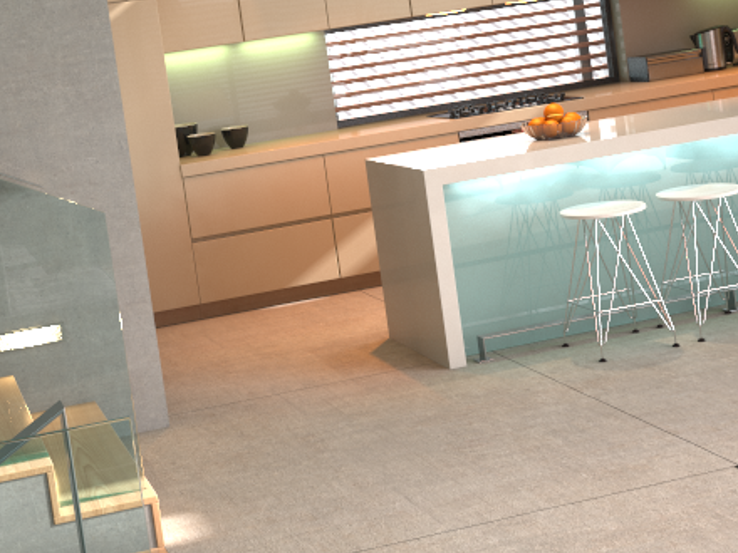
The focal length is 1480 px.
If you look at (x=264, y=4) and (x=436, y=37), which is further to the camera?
(x=436, y=37)

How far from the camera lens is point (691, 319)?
23.4 feet

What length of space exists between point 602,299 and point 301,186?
6.98 feet

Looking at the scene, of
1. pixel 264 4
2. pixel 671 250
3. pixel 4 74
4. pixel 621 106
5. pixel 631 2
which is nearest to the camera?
pixel 4 74

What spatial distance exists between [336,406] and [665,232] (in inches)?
74.6

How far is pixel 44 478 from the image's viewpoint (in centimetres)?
274

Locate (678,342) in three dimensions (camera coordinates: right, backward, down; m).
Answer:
(1.34, -6.75, 0.28)

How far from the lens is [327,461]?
5.65 metres

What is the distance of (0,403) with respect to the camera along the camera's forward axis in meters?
4.80

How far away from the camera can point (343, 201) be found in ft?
28.3

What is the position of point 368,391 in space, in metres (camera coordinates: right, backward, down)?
(-0.01, -6.56, 0.49)

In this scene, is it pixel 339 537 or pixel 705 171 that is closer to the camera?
pixel 339 537

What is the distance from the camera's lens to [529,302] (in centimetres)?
702

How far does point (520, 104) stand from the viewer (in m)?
9.13

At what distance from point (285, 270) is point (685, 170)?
2.45m

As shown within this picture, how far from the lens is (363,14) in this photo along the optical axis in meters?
8.76

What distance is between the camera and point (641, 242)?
282 inches

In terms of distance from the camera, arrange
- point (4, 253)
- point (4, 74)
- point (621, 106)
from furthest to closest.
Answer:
1. point (621, 106)
2. point (4, 74)
3. point (4, 253)

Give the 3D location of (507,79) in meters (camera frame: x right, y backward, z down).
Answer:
(0.90, -9.70, -1.28)

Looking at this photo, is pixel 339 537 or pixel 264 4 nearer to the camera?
pixel 339 537

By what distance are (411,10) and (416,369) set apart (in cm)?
286

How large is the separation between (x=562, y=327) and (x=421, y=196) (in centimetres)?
97

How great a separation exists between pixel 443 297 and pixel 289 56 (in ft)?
9.43
